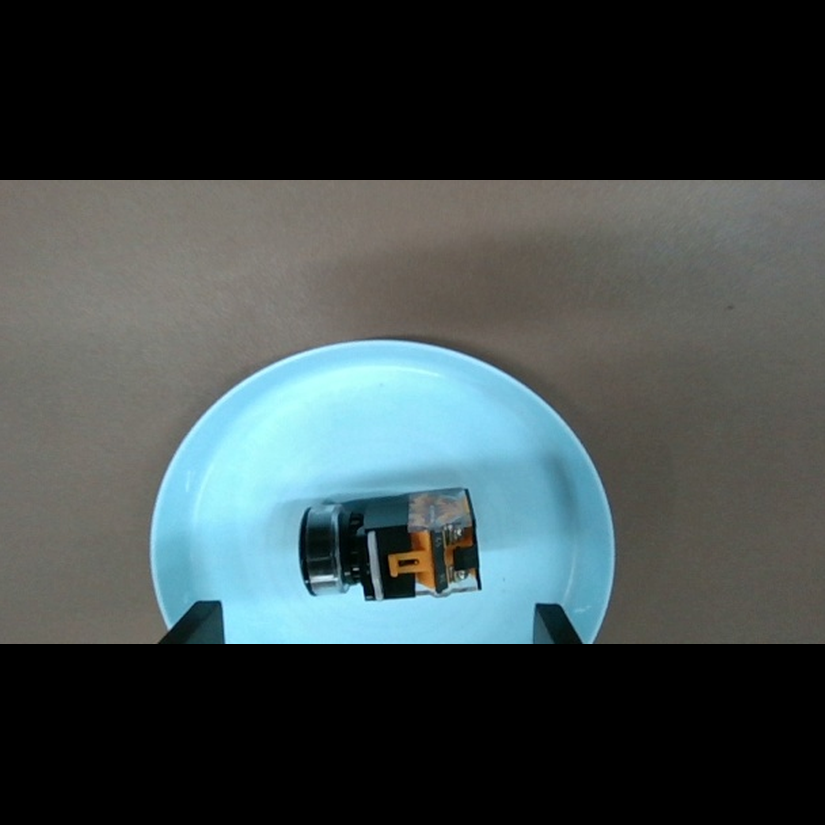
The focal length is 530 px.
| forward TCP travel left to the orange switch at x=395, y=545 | 27 mm |
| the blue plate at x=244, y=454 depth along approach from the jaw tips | 50 mm |
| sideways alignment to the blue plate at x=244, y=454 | 56 mm left |
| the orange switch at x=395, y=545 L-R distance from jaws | 5 mm right |
